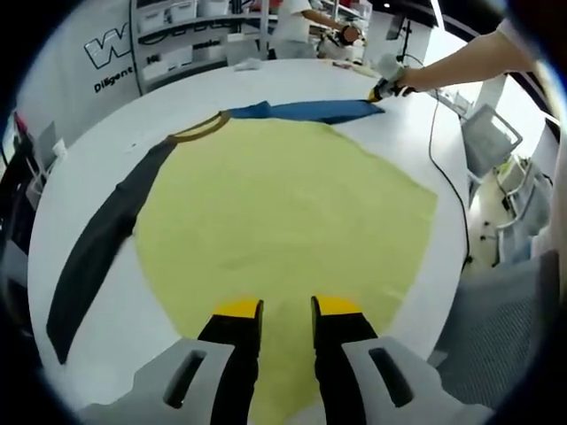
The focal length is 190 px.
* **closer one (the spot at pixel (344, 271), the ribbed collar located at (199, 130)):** spot at pixel (344, 271)
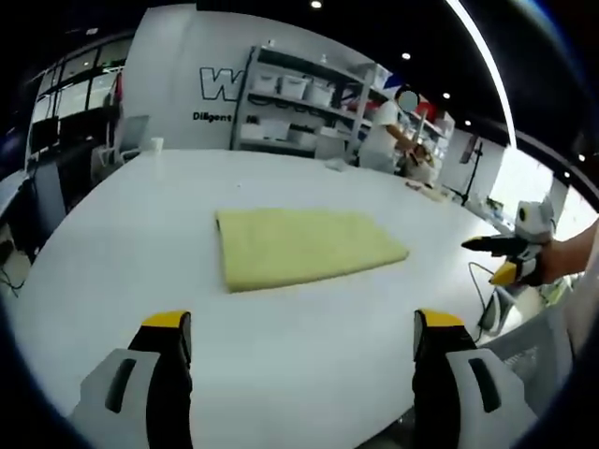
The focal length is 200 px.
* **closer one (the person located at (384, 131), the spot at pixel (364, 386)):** spot at pixel (364, 386)
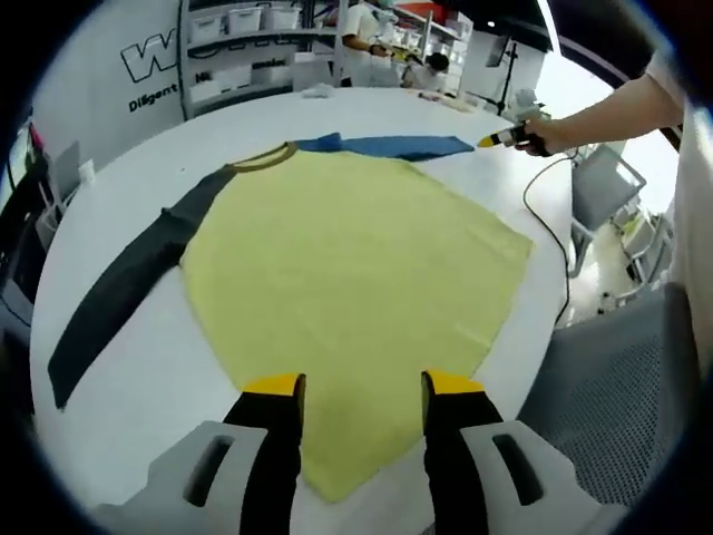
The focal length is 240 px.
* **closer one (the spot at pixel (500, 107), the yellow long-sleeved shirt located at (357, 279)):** yellow long-sleeved shirt located at (357, 279)
